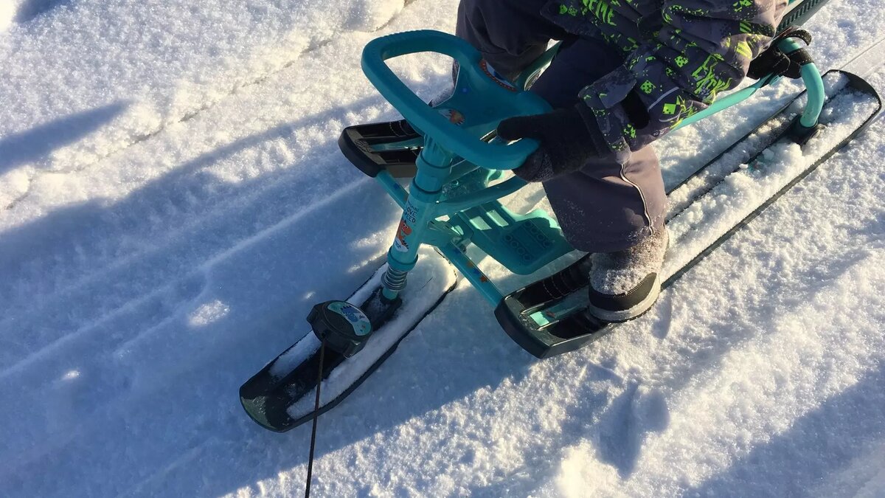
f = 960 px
How far off is the black glove seen at 554,141 from the handlebar grip seen at 431,115? Report lengths in centimetres. Answer in JSON. -> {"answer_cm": 17}
Does the camera see the sled front ski seen at 341,372 at a greater distance than the handlebar grip? Answer in JSON. -> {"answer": true}
How do the winter boot seen at 627,279 and the black glove seen at 554,141 compare, which is closer to the camera? Answer in JSON. -> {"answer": "black glove"}
What's the depth to point 692,9? Report lengths in centimetres. Answer in JSON. -> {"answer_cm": 130}
How distant is the winter boot seen at 627,279 from the sled front ski seen at 341,372? Report lengths in centimetres. Answer in JSON. -> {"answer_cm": 50}
distance camera point 705,385
Report lengths in centimetres. Answer in JSON. -> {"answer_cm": 161}
Order point 640,81 and point 303,265 by distance to the camera: which is closest? Answer in JSON. -> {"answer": "point 640,81"}
